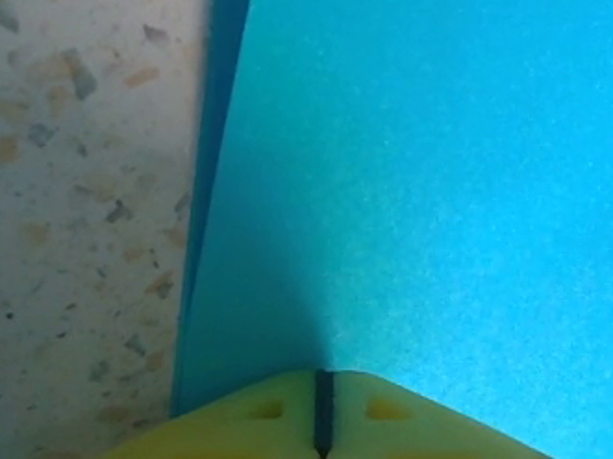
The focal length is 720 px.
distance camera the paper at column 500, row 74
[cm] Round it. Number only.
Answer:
9
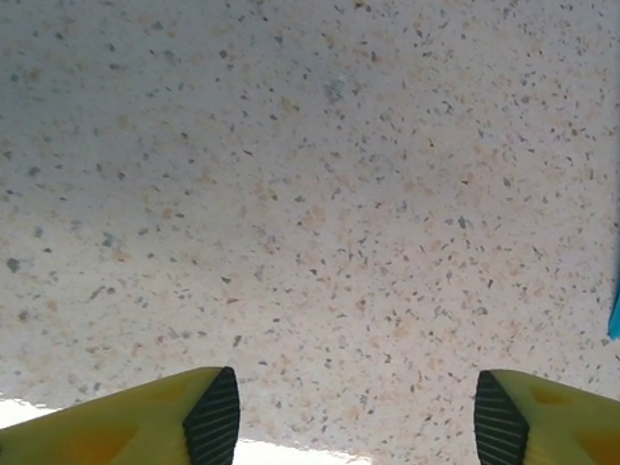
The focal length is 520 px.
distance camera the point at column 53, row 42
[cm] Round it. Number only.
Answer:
16
